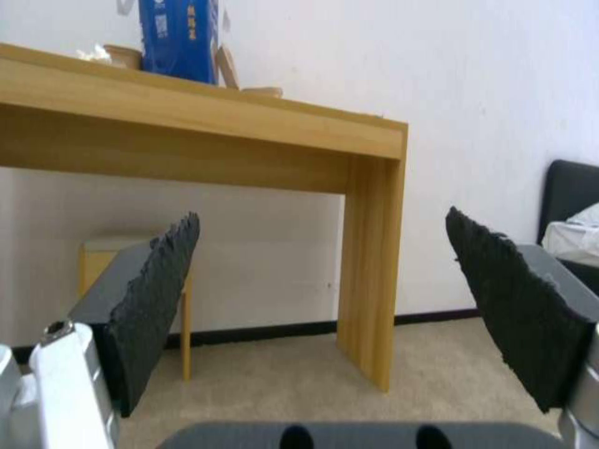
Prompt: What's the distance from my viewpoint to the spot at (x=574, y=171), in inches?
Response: 82.0

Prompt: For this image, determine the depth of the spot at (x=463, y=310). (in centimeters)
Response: 186.5

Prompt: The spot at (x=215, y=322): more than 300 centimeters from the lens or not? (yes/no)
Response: no

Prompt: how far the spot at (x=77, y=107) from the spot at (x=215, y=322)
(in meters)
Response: 0.831

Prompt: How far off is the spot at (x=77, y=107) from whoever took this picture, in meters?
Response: 0.752

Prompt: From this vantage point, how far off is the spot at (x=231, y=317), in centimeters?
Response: 137.4

